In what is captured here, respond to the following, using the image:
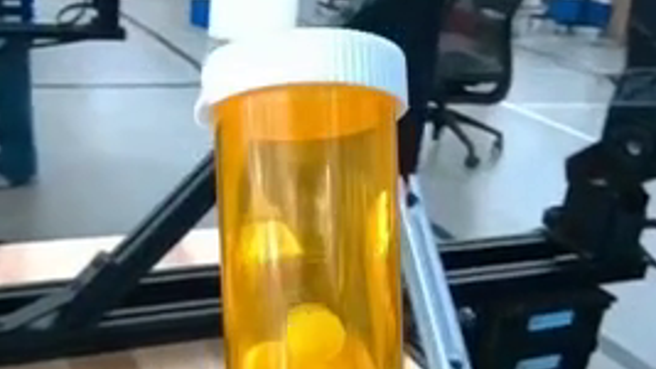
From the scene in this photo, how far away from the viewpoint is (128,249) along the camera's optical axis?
498 mm

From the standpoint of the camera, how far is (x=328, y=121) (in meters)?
0.10

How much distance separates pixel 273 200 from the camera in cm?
9.8

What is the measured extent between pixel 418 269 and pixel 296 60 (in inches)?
18.09

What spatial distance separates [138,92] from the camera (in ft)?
14.13

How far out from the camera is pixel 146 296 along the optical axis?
0.55 metres

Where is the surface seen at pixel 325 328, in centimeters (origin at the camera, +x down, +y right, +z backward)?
(1.7, 0.0, -9.4)

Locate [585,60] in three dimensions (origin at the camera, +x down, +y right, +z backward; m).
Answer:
(-0.811, 1.704, -5.635)

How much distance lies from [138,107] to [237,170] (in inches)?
160.44

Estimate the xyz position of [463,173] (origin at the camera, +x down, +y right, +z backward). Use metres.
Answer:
(-0.040, 0.592, -3.663)

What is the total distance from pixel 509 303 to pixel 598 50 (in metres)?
5.46

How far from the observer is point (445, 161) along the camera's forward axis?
3799 mm

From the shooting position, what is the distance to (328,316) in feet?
0.31

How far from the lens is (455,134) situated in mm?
4141

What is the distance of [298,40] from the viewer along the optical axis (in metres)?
0.10
